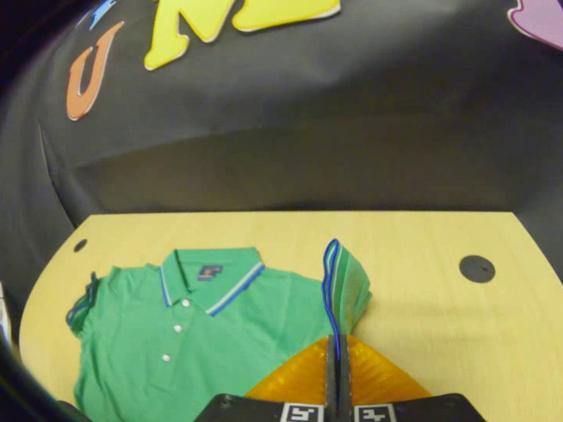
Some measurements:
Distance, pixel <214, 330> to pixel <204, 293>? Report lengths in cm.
6.1
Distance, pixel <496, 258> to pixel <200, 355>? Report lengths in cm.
40.9
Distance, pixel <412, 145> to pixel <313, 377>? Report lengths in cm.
33.7
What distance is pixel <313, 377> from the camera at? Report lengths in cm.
8.4
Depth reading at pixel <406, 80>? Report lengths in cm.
24.5
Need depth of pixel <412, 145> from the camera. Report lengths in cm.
30.3
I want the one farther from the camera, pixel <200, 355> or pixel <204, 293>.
pixel <204, 293>
